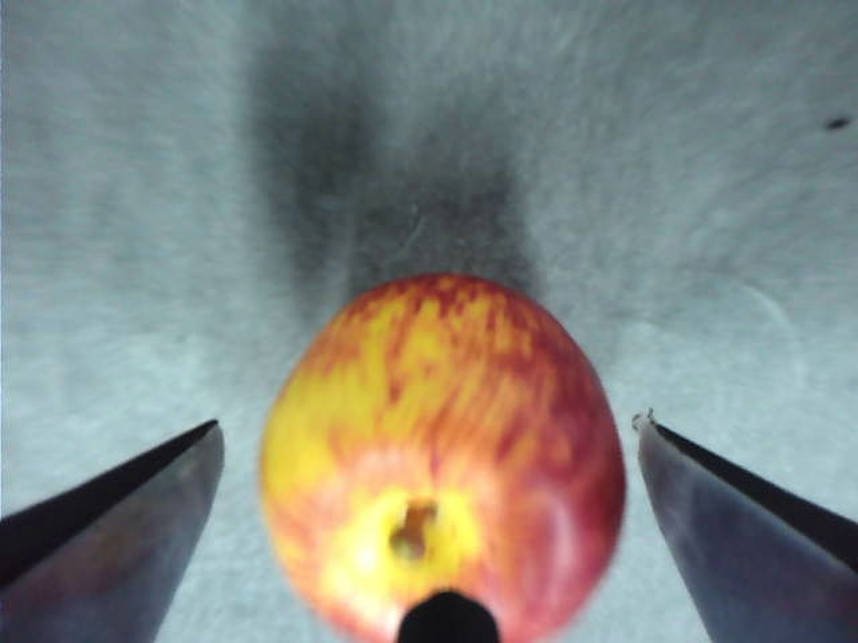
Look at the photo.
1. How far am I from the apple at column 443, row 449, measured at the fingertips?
1.6 in
